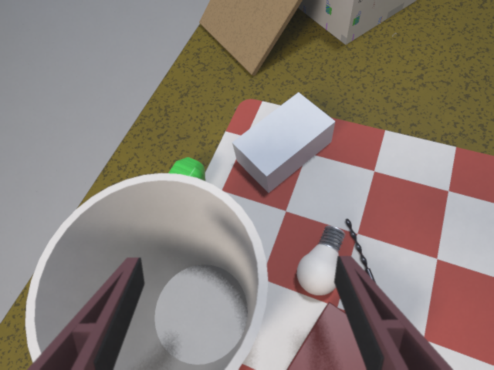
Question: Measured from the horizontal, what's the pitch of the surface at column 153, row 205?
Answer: 82°

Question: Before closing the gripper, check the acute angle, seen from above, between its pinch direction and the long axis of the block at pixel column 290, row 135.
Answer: 39°

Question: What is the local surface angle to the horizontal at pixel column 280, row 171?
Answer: 90°

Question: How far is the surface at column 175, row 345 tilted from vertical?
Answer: 90°

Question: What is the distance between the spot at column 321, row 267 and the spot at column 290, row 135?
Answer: 0.080m

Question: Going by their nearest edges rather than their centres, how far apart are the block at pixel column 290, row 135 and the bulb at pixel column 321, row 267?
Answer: 0.041m

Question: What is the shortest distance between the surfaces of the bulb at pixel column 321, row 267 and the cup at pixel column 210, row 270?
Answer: 0.024m

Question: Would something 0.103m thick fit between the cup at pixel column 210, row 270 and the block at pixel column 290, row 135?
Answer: no

